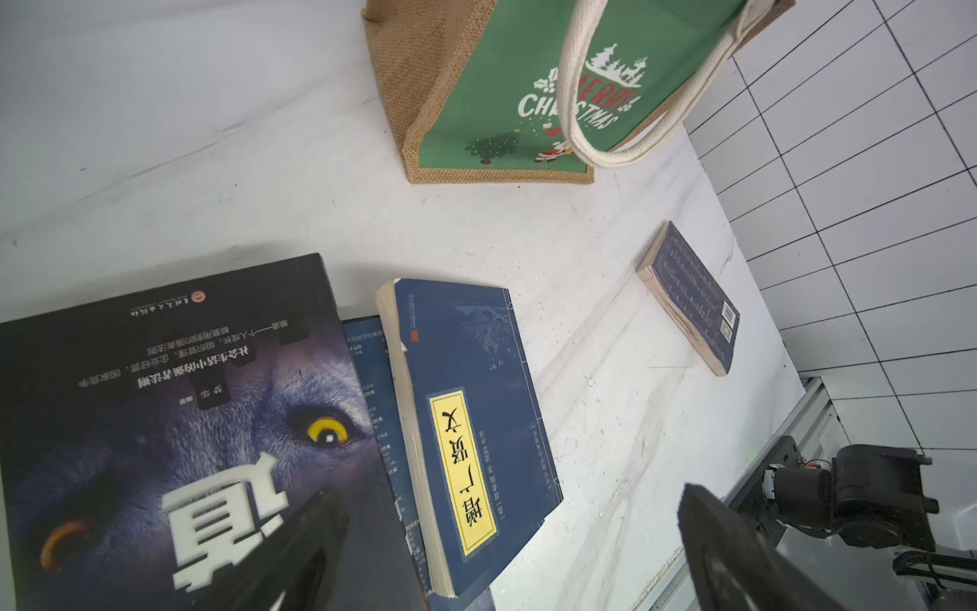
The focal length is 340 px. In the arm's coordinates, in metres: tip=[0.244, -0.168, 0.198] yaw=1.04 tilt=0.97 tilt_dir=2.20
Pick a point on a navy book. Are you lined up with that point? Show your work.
Navy book: pixel (480, 459)
Going straight down, the gripper lands at: (392, 479)
Offset right in the picture ≈ 0.063 m
Offset up in the picture ≈ 0.010 m
Picture right, in the arm's axes = (cos(yaw), sin(yaw)) = (cos(1.04), sin(1.04)) = (0.506, 0.862)
Picture up, in the arm's axes = (-sin(yaw), cos(yaw)) = (-0.862, 0.506)
Move = offset right × picture right + offset up × picture up = 0.063 × (0.506, 0.862) + 0.010 × (-0.862, 0.506) = (0.023, 0.059) m
New position = tip + move = (0.244, -0.168) + (0.023, 0.059) = (0.267, -0.109) m
Distance to move = √(0.023² + 0.059²) = 0.063 m
Lined up (within 0.02 m)? 0.063 ≥ 0.02, so no
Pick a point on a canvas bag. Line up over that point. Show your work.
Canvas bag: pixel (473, 62)
Going straight down, the gripper lands at: (392, 479)
Offset right in the picture ≈ 0.003 m
Offset up in the picture ≈ 0.234 m
Picture right, in the arm's axes = (cos(yaw), sin(yaw)) = (cos(1.04), sin(1.04)) = (0.506, 0.862)
Picture up, in the arm's axes = (-sin(yaw), cos(yaw)) = (-0.862, 0.506)
Move = offset right × picture right + offset up × picture up = 0.003 × (0.506, 0.862) + 0.234 × (-0.862, 0.506) = (-0.200, 0.121) m
New position = tip + move = (0.244, -0.168) + (-0.200, 0.121) = (0.044, -0.047) m
Distance to move = √((-0.200)² + 0.121²) = 0.234 m
Lined up to begin with (within 0.02 m)? 0.234 ≥ 0.02, so no
